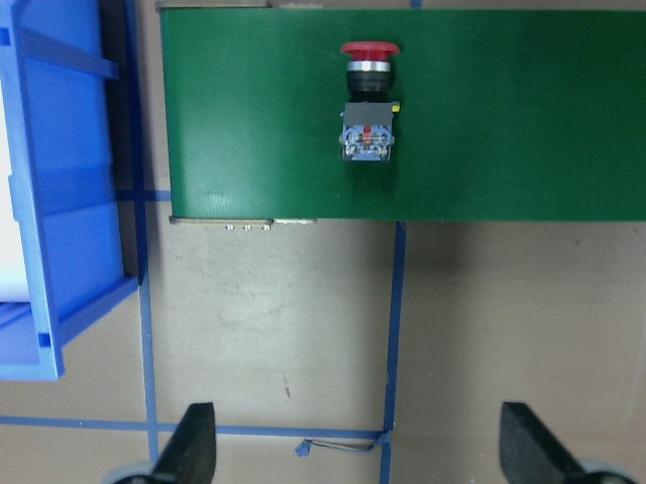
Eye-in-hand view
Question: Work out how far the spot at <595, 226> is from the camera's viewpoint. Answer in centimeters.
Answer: 42.5 cm

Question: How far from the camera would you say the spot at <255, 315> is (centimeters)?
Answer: 45.1 cm

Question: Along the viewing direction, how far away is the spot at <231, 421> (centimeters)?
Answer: 47.7 cm

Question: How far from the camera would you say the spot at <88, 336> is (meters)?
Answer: 0.460 m

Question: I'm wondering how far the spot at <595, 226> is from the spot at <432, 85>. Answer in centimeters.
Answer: 21.3 cm

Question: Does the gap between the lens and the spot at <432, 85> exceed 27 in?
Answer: no

